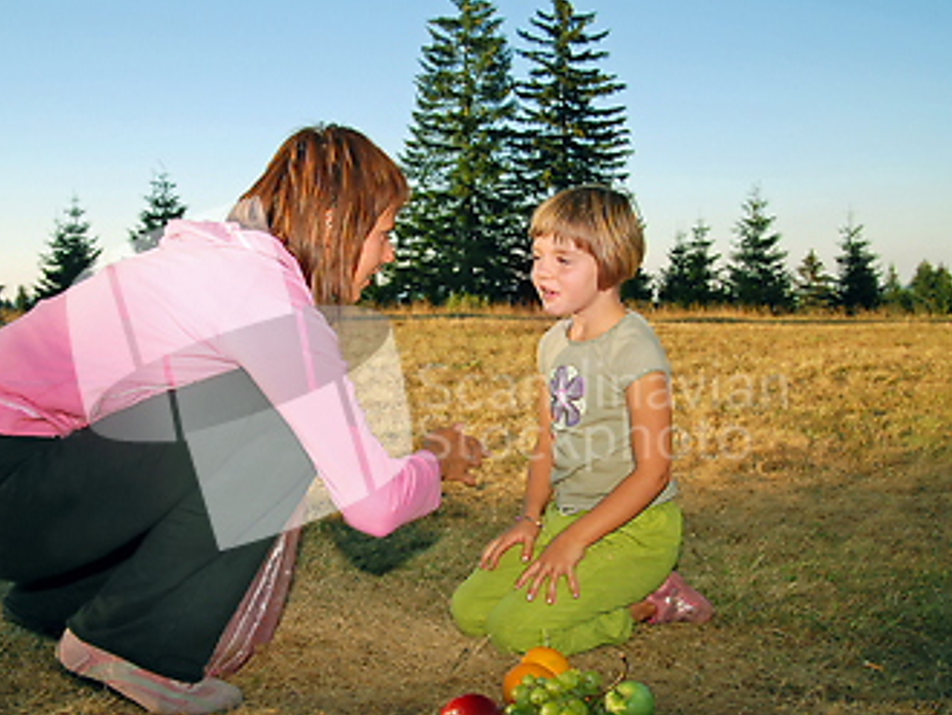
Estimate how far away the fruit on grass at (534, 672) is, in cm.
231.9
